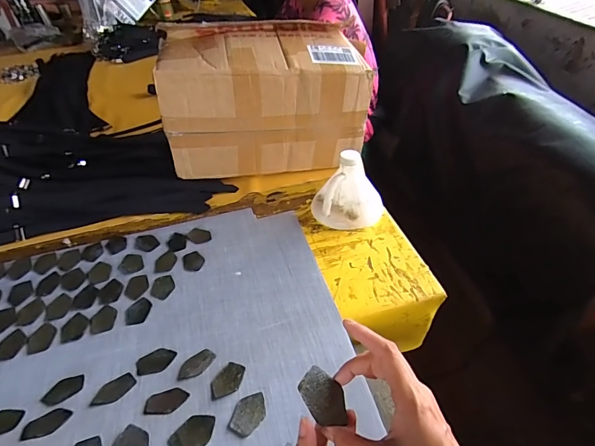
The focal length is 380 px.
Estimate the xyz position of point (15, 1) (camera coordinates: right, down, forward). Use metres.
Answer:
(-1.455, -1.146, 2.025)

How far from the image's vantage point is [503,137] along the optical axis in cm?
121.9

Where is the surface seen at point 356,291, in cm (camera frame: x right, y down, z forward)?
(10.4, 12.1, 66.4)

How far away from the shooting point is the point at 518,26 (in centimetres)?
175.1

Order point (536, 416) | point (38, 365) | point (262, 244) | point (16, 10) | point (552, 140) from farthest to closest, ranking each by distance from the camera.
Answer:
point (16, 10)
point (536, 416)
point (552, 140)
point (262, 244)
point (38, 365)

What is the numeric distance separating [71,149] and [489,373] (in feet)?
5.217

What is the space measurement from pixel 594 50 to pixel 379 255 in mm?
1404

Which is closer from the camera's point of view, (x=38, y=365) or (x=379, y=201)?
(x=38, y=365)

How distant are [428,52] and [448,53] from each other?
118mm

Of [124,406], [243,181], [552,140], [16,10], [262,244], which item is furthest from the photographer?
[16,10]

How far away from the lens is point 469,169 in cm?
134.4

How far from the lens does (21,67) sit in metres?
1.665

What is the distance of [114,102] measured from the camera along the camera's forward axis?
53.48 inches

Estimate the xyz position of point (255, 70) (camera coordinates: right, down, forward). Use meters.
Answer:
(-0.083, -0.306, 0.759)

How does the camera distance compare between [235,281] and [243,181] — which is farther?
[243,181]

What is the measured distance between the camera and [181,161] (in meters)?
0.856

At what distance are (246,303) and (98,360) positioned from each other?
23.3 cm

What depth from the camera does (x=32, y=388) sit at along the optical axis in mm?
562

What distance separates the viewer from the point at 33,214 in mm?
858

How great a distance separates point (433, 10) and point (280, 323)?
2137 mm

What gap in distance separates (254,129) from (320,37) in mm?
275

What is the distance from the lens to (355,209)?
30.86 inches

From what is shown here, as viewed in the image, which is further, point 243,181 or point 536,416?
point 536,416
